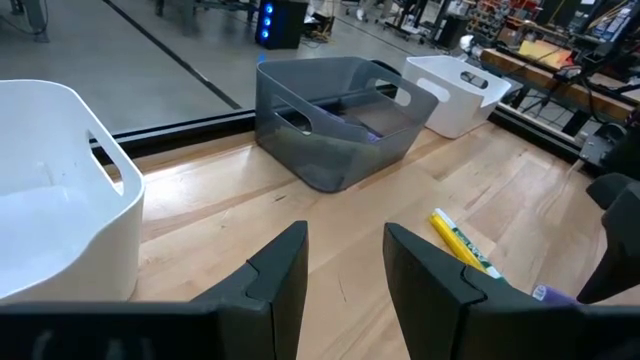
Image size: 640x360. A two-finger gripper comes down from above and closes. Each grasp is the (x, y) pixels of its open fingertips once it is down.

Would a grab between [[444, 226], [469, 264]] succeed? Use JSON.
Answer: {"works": false, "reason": "too_narrow"}

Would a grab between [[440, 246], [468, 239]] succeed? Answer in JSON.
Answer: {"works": true}

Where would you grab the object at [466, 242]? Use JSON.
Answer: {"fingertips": [[432, 247], [470, 233]]}

